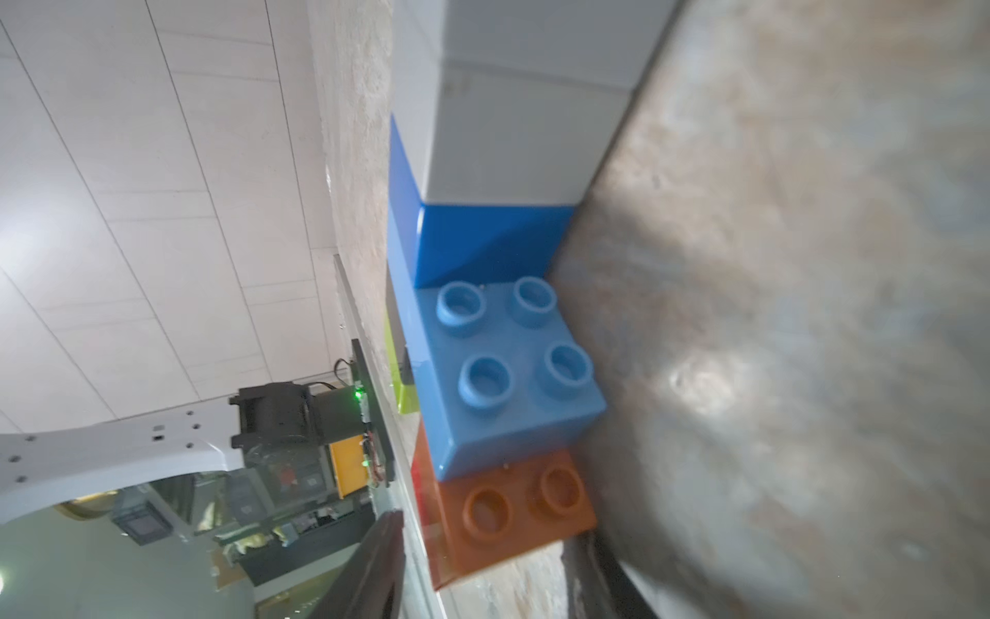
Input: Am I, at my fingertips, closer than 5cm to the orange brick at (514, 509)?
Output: Yes.
